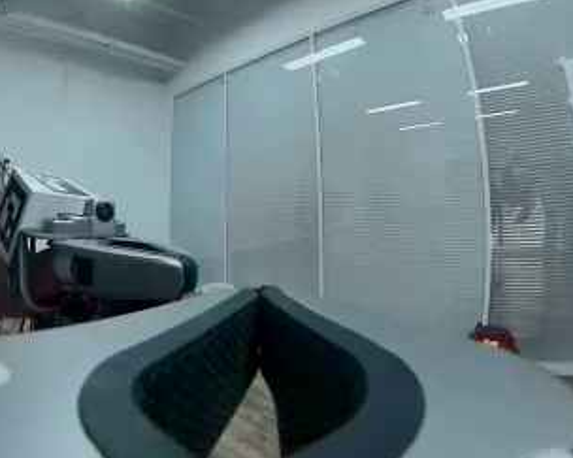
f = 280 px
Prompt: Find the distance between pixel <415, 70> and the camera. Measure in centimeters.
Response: 154.7

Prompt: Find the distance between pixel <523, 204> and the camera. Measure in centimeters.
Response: 134.8

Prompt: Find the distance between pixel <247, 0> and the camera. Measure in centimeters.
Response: 228.6

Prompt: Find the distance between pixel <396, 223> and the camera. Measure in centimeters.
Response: 179.2

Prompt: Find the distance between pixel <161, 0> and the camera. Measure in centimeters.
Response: 253.1

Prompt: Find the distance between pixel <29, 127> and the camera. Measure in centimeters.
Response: 217.0

